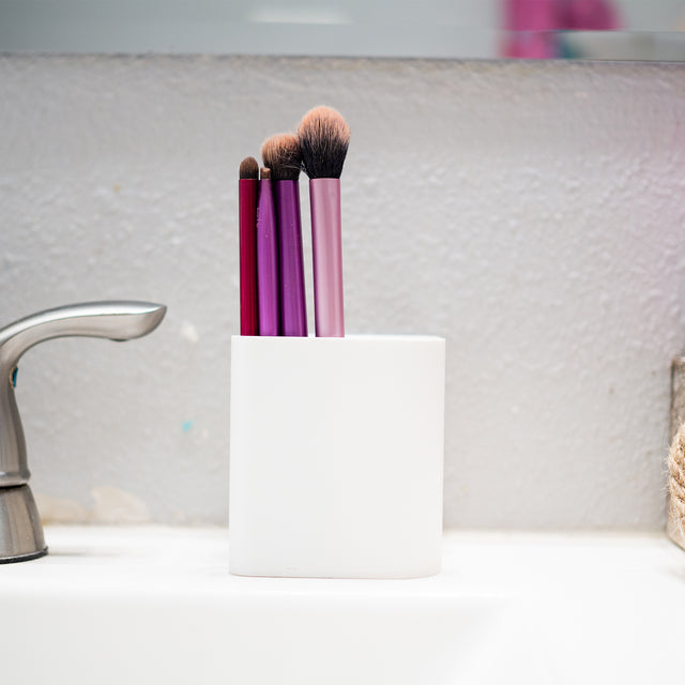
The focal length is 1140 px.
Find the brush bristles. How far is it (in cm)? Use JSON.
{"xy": [323, 142], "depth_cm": 44.8}
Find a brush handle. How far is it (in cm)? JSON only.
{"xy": [326, 257], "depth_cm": 45.3}
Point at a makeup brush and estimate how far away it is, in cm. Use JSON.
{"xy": [325, 210], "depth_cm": 45.3}
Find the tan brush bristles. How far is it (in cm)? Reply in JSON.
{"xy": [326, 123], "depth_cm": 44.8}
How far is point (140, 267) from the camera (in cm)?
54.0
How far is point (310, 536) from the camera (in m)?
0.450
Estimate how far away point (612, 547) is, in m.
0.524
